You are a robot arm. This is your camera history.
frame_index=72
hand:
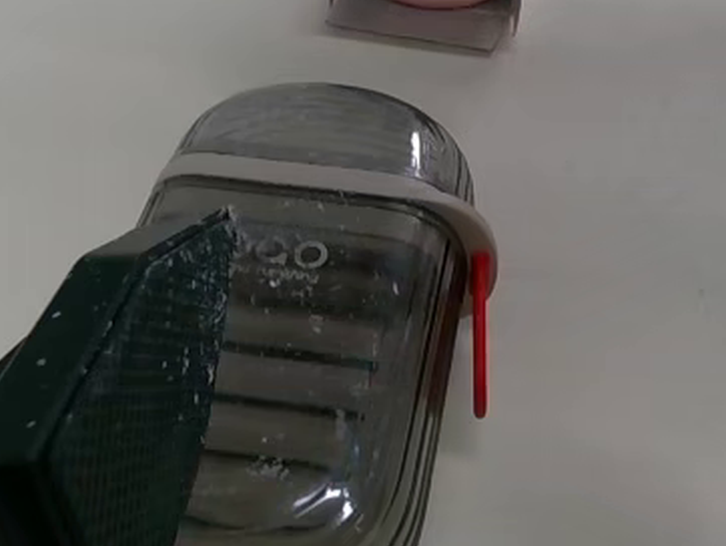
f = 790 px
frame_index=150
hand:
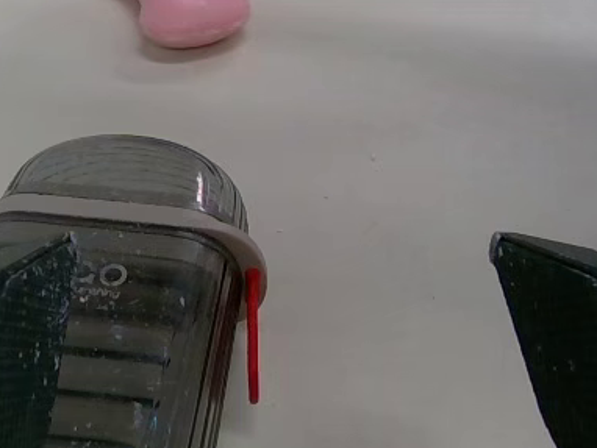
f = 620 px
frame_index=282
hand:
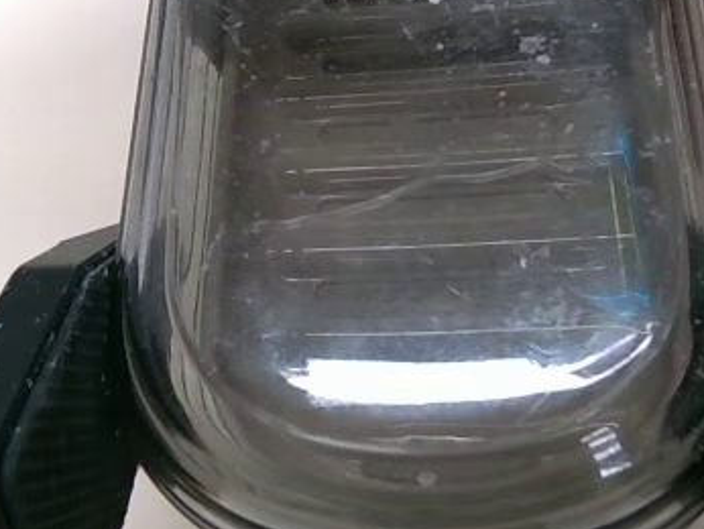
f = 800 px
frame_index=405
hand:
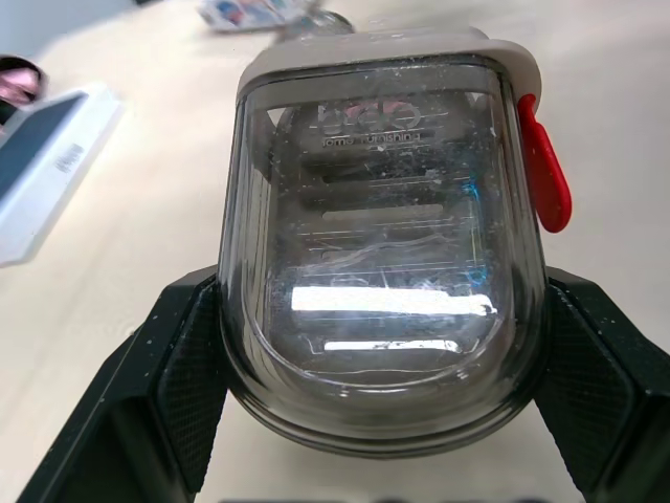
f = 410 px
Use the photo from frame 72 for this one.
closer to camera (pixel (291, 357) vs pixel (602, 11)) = pixel (291, 357)
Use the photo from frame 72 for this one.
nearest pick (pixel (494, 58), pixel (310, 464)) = pixel (310, 464)
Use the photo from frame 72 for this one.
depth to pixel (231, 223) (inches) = 4.0
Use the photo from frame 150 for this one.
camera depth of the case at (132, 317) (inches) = 5.0
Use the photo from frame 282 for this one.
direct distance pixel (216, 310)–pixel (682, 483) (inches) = 1.8
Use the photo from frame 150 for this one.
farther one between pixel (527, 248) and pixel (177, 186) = pixel (177, 186)
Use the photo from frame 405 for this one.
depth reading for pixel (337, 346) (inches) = 2.9
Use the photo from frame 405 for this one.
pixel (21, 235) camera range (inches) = 10.5
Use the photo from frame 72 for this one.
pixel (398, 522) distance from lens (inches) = 4.9
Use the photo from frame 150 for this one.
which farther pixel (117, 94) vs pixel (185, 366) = pixel (117, 94)
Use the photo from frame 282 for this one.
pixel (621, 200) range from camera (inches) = 3.0
